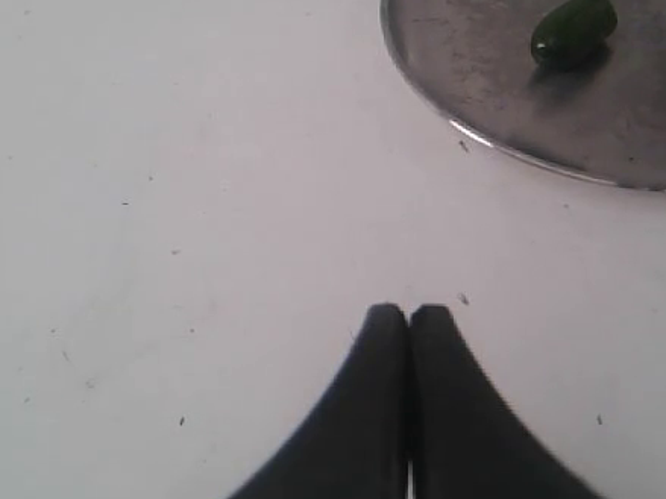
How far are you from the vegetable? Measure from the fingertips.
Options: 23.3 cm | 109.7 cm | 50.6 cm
23.3 cm
